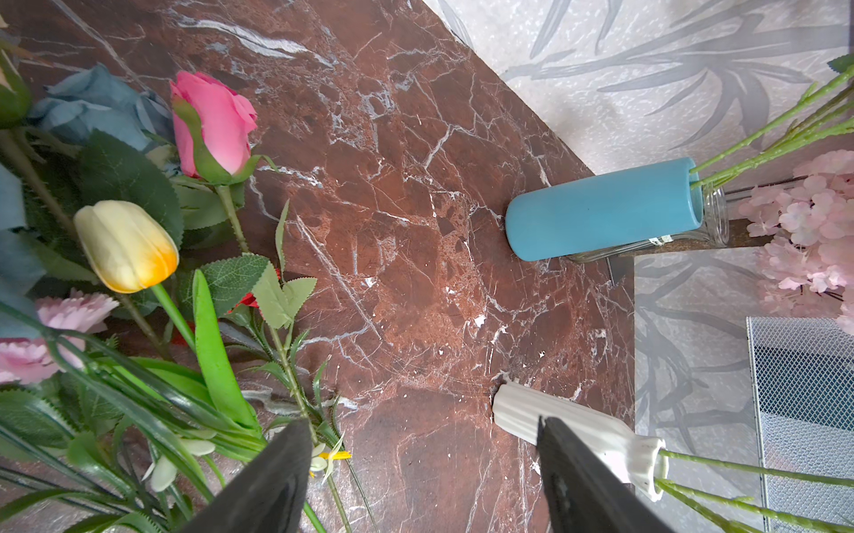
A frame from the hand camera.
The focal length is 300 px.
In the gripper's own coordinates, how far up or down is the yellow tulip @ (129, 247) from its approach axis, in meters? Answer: 0.029 m up.
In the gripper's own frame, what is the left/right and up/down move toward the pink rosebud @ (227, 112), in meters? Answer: 0.118 m left, 0.084 m up.
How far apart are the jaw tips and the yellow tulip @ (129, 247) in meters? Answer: About 0.166 m.
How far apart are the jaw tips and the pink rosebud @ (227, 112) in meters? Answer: About 0.197 m.
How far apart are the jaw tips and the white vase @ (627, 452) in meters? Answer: About 0.310 m.
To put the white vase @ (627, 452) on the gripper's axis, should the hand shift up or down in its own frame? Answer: Down.
